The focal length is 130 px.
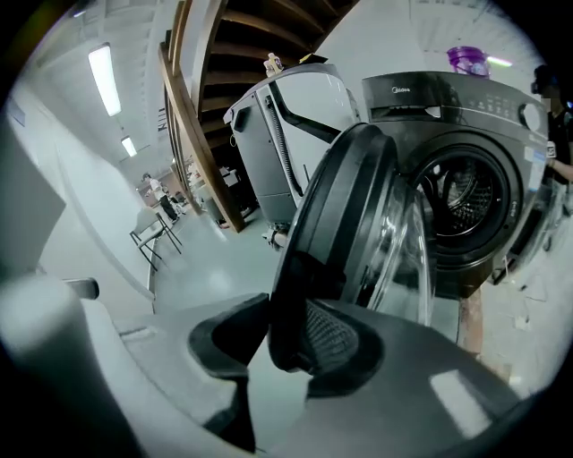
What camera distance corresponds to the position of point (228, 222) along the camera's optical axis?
1489 mm

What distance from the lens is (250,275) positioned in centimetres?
98.1

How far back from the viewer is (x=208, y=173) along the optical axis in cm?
114.7

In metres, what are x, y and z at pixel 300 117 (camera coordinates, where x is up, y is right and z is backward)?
(0.484, 0.056, -0.492)

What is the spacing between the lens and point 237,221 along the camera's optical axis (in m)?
1.498

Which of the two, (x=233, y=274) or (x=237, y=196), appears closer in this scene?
(x=233, y=274)

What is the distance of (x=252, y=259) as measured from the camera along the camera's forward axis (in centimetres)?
111.4

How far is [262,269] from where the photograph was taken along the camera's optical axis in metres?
0.995

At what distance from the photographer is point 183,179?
7.165 ft

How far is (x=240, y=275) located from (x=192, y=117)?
4.883 ft

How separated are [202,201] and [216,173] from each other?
57.4 centimetres

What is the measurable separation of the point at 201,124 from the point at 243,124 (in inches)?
37.64

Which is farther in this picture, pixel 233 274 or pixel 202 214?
pixel 202 214

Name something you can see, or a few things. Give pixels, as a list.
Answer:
- washing machine (448, 107)

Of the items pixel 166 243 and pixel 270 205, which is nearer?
pixel 270 205

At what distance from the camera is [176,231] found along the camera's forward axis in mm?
2583

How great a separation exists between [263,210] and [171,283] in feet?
4.570

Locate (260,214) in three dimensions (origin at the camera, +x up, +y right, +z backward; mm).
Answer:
(190, -359, -1752)
